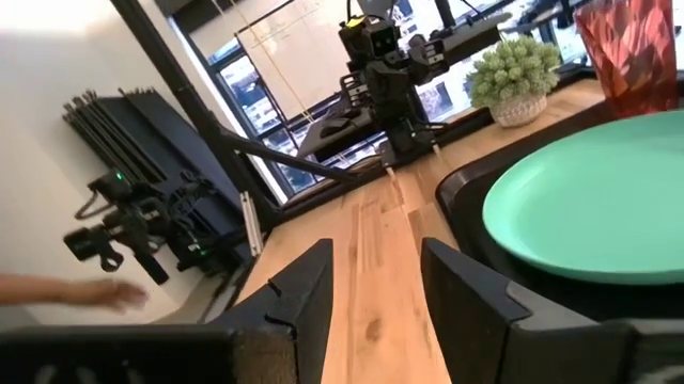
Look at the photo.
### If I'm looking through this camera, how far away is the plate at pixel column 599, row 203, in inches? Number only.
13.9

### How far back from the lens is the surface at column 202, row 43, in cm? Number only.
335.2

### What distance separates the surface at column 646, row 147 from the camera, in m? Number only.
0.381

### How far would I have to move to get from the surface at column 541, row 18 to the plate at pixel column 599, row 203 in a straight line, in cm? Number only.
240.2

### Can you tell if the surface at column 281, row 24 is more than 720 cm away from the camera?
no

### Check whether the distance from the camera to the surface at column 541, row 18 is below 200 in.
yes

